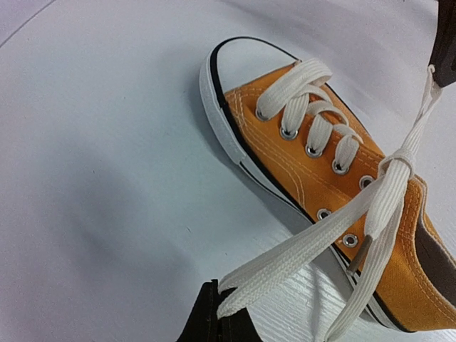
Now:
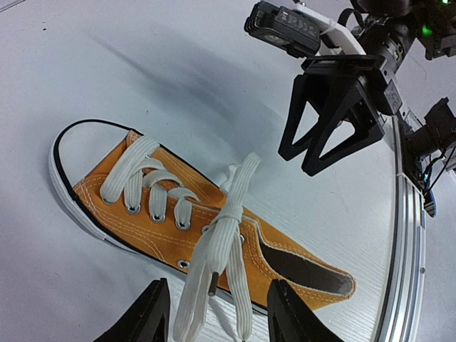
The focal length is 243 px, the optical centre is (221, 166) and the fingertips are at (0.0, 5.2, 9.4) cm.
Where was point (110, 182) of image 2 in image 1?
[273, 92]
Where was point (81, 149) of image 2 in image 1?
[242, 60]
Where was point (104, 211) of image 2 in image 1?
[253, 126]
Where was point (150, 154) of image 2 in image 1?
[318, 82]
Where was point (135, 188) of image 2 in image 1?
[297, 110]
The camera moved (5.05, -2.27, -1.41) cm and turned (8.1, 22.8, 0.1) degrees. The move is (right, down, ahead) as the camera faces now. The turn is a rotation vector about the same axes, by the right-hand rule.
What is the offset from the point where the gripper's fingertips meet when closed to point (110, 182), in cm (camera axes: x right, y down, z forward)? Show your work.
Same point in image 1: (273, 92)
Lens distortion: too large to triangulate
Depth by eye ~ 13.4 cm
Right of the camera ~ -6.7 cm
Down from the camera ~ 1.0 cm
From the fingertips = (right, down, depth) - fingertips = (-6.7, 1.0, 13.4) - (0.0, 5.2, 9.4) = (-6.7, -4.2, 4.0) cm
If I closed now, would that point be between the fingertips? no
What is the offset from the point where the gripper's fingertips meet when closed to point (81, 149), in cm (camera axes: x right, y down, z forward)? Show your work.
Same point in image 1: (242, 60)
Lens distortion: too large to triangulate
Depth by eye ~ 14.7 cm
Right of the camera ~ -9.6 cm
Down from the camera ~ -1.2 cm
From the fingertips = (right, down, depth) - fingertips = (-9.6, -1.2, 14.7) - (0.0, 5.2, 9.4) = (-9.6, -6.4, 5.3) cm
If I closed now, would that point be between the fingertips? no
